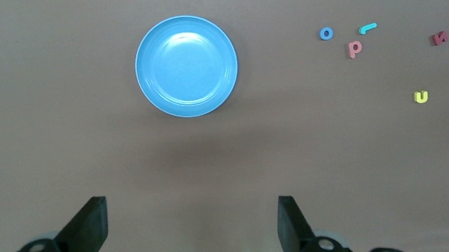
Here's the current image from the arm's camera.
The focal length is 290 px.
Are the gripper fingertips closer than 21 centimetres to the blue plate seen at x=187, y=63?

no

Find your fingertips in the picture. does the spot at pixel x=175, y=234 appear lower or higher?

lower

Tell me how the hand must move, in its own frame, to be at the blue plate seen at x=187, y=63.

left 3.9 centimetres, up 8.5 centimetres, forward 42.1 centimetres

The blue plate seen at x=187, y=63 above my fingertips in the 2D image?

yes

